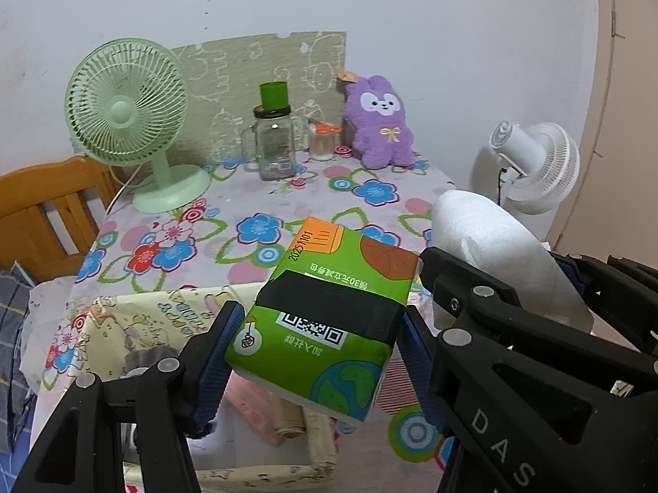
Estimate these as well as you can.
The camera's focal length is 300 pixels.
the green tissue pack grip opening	0.05 metres
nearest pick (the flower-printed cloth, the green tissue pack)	the green tissue pack
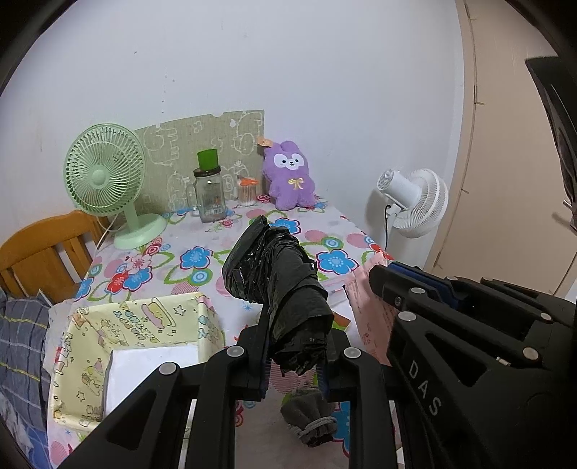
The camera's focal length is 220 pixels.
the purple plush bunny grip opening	0.12 metres
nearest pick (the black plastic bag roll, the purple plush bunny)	the black plastic bag roll
